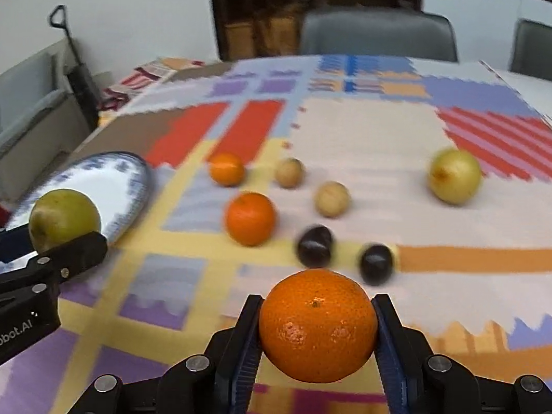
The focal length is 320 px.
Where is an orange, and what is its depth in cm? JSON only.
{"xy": [317, 319], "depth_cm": 9.1}
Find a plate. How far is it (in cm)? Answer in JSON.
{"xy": [115, 181], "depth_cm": 30.9}
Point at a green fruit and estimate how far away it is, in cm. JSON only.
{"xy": [63, 214], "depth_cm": 13.4}
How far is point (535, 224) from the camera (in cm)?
24.1
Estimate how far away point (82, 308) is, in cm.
19.5
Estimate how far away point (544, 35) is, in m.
0.63
